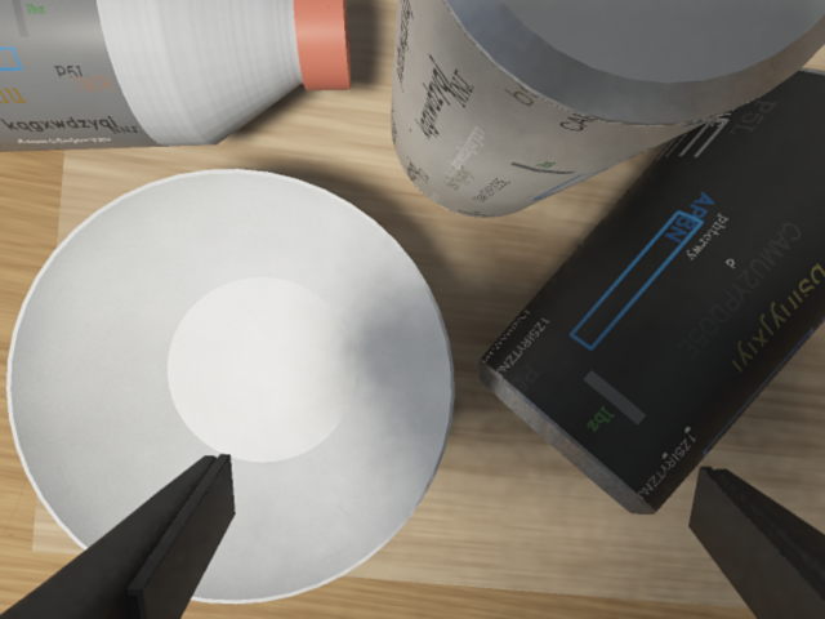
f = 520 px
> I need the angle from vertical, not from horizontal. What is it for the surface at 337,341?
90 degrees
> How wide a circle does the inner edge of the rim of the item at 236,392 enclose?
123 mm
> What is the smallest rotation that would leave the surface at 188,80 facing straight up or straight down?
53 degrees
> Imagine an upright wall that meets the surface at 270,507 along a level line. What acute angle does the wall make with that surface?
45 degrees
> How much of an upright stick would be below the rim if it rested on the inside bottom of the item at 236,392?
34 mm
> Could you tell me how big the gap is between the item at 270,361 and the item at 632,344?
9 mm
